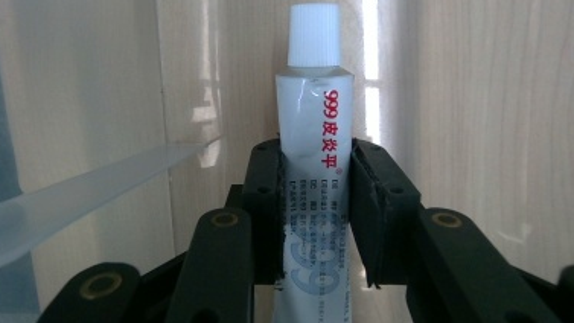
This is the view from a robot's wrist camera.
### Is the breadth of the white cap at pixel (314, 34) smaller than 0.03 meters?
Yes

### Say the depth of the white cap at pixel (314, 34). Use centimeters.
Maybe 8.5 centimeters.

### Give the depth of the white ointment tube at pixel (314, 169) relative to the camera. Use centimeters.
Approximately 8.7 centimeters.

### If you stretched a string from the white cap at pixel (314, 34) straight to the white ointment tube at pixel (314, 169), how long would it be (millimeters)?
The distance is about 35 millimeters.

